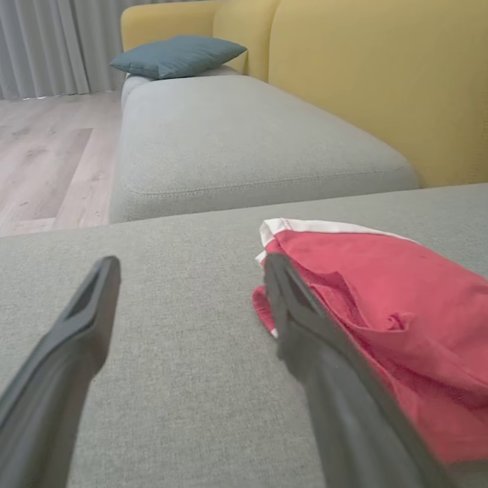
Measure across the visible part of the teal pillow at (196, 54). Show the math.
Actual size ~ 65.0 cm
Endpoints: (110, 64), (245, 49)
Size in the image = sqrt((245 - 110)**2 + (64 - 49)**2) = 136 px
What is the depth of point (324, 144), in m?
0.688
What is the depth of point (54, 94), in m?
3.478
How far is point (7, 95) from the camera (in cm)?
343.7
